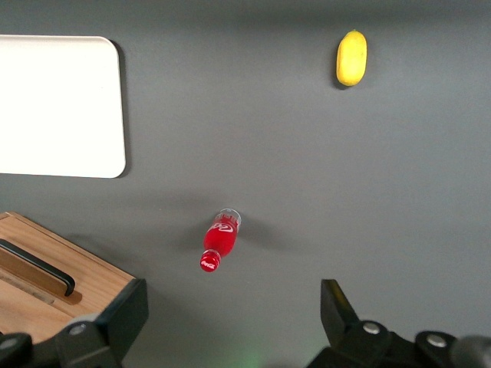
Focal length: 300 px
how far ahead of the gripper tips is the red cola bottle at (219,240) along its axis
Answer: ~32.3 centimeters
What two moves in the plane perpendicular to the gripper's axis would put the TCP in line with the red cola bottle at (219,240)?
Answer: left by 4.1 centimeters / down by 8.1 centimeters
